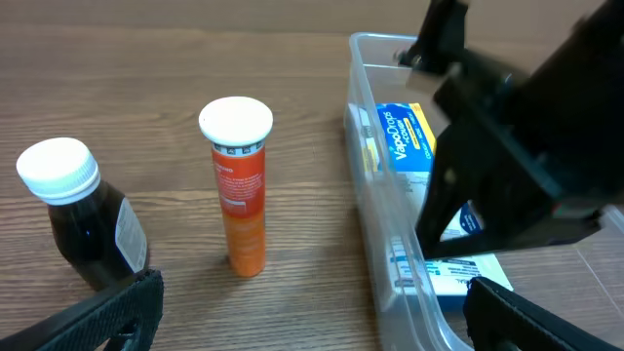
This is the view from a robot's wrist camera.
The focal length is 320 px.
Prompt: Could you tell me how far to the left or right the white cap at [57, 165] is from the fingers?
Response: left by 121 mm

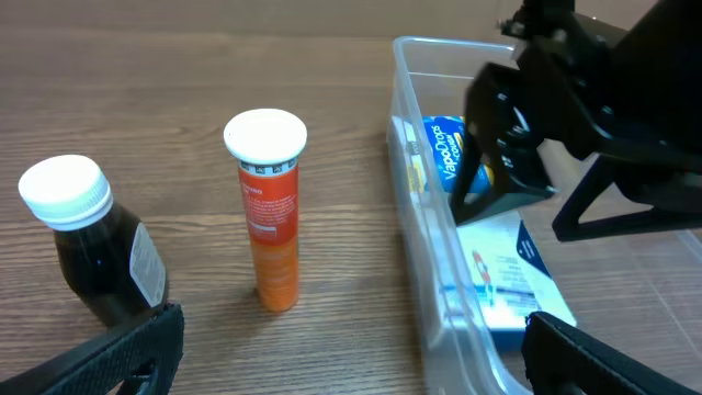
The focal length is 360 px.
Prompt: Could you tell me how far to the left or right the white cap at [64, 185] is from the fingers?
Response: left by 121 mm

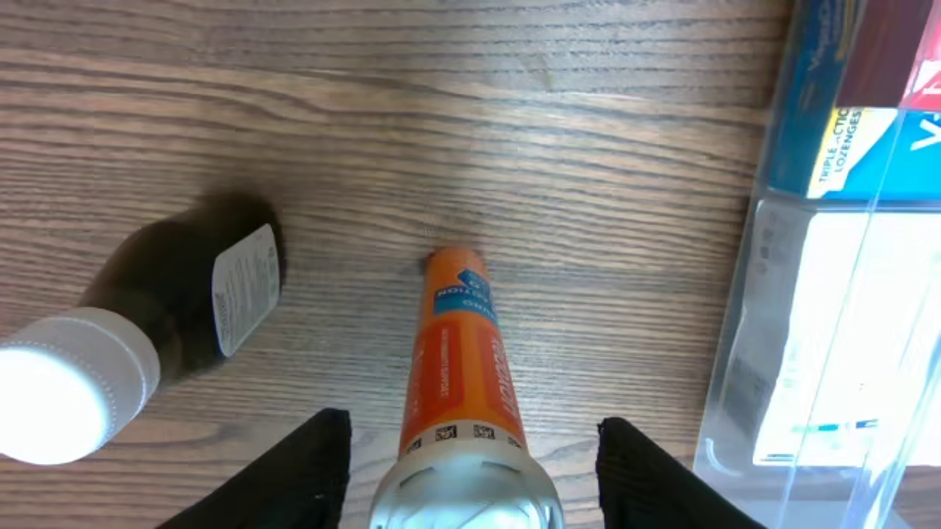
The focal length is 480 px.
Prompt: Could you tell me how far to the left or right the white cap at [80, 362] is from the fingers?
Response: left by 82 mm

